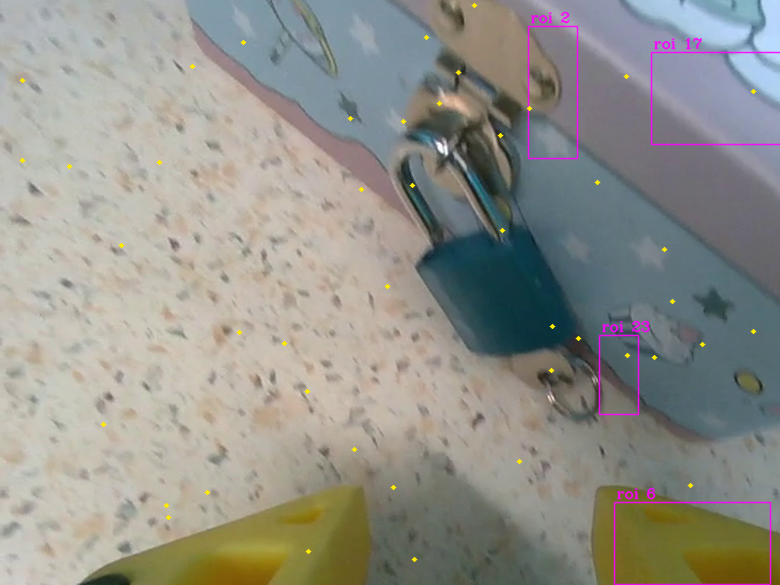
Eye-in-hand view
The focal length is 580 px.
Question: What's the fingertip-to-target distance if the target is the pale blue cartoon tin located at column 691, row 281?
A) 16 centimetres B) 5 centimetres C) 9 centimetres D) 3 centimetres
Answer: B

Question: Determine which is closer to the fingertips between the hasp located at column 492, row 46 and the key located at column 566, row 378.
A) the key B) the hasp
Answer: A

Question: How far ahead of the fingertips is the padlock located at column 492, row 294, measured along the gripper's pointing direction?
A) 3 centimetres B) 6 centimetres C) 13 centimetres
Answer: A

